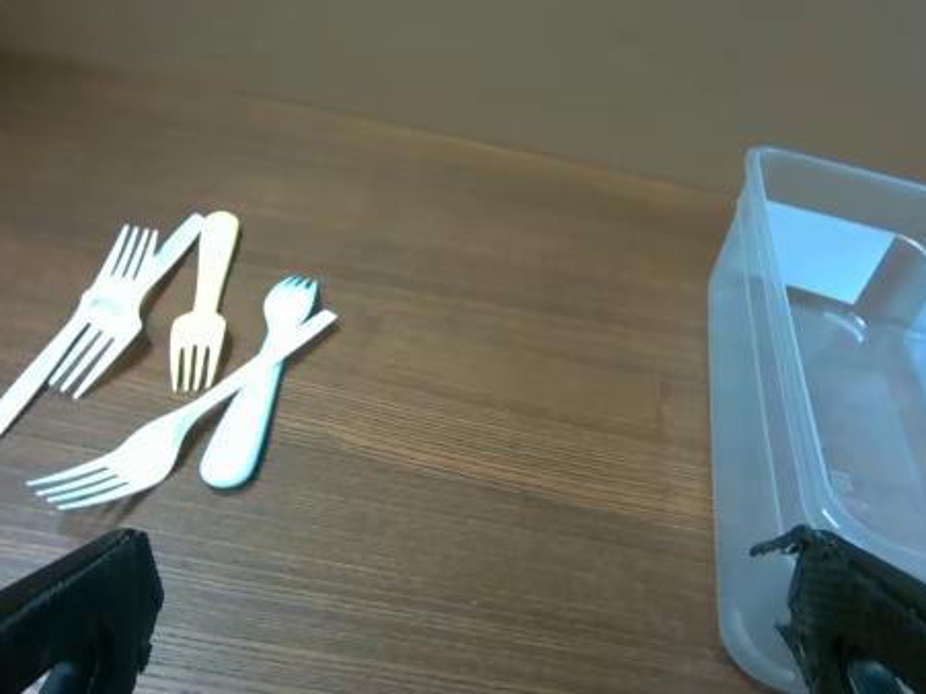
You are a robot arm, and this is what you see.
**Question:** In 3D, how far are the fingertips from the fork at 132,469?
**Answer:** approximately 23.5cm

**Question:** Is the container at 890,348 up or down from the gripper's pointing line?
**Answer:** down

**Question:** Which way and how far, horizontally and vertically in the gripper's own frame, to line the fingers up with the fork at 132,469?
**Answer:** left: 14.5cm, down: 10.5cm

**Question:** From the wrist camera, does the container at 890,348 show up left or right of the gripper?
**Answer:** right

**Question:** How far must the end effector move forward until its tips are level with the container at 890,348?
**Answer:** approximately 31.8cm

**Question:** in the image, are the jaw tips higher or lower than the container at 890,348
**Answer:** lower

